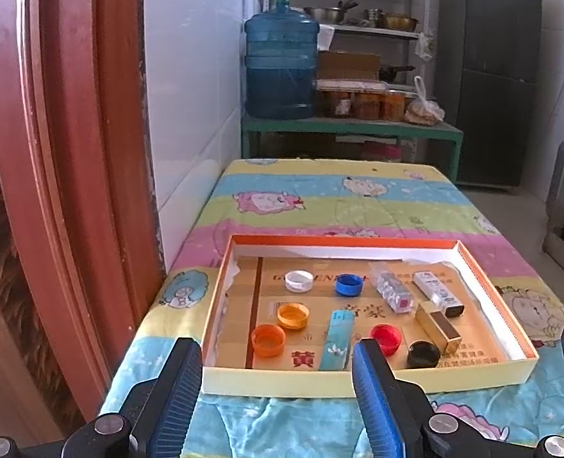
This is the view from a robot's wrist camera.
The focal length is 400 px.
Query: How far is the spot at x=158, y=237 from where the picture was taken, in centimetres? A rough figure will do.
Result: 45 cm.
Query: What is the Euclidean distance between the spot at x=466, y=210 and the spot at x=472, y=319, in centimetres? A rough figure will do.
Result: 35 cm.
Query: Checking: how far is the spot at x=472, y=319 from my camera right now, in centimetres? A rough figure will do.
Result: 39 cm.
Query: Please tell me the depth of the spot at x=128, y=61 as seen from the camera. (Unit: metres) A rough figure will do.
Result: 0.33 m.
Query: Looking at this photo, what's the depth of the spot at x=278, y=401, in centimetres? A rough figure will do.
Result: 30 cm.
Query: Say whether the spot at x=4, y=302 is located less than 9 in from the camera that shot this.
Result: No.
